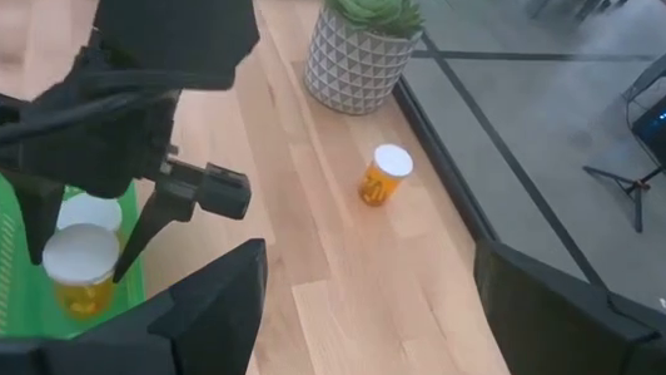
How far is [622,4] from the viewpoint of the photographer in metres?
3.96

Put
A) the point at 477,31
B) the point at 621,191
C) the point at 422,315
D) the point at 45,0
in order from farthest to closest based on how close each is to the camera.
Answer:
the point at 477,31, the point at 621,191, the point at 45,0, the point at 422,315

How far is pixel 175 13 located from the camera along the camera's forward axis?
0.17m

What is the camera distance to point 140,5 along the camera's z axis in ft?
0.54

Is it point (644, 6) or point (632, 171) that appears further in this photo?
point (644, 6)

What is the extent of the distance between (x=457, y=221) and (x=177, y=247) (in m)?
0.33

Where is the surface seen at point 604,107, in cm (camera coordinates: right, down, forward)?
(181.6, -53.7, 274.2)

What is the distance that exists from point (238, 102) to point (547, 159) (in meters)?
2.12

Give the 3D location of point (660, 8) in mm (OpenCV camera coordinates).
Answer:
(3288, -1798, 4136)

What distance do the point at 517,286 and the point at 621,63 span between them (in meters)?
4.00

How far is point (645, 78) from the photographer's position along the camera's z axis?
271.0 centimetres

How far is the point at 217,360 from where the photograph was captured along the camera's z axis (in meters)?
0.08

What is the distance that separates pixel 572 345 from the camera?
0.216 ft

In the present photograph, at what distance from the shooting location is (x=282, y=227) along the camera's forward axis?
0.44m

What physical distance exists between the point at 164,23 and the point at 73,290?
7.76 inches

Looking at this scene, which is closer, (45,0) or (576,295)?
(576,295)

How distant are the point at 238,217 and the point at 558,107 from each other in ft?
9.17

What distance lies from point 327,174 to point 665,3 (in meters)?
5.31

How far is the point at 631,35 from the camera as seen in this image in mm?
3628

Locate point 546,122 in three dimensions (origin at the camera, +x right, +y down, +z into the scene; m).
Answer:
(1.271, -0.388, 2.441)

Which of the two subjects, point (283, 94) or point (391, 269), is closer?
point (391, 269)

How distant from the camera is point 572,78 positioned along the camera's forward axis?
285.9cm

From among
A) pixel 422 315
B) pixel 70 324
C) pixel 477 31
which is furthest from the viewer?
pixel 477 31
